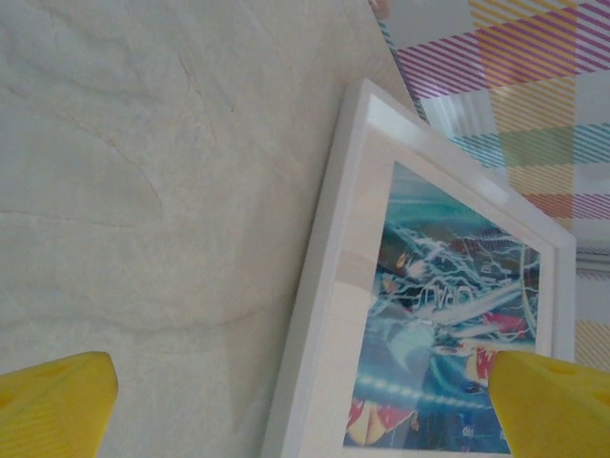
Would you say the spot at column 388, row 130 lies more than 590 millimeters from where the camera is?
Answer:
no
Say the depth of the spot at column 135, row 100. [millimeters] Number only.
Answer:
186
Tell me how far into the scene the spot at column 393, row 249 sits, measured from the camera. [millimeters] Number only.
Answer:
353
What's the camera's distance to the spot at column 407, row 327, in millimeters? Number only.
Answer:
357
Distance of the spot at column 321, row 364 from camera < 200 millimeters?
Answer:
no
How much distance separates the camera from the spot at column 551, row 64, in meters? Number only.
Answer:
0.400
